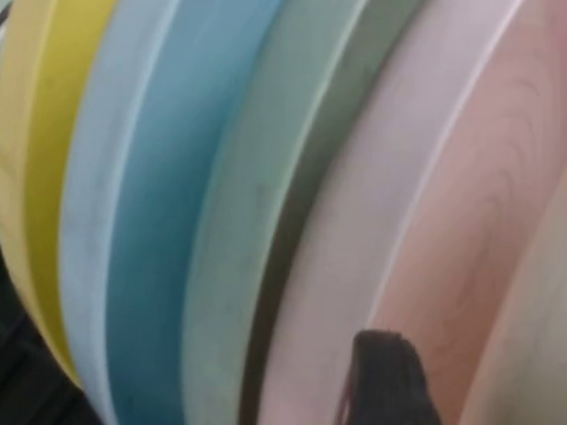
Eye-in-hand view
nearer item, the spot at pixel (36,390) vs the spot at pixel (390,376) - the spot at pixel (390,376)
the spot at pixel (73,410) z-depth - 32.2 centimetres
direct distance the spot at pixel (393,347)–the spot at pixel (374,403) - 1.7 centimetres
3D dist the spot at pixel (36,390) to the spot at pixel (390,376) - 25.8 centimetres
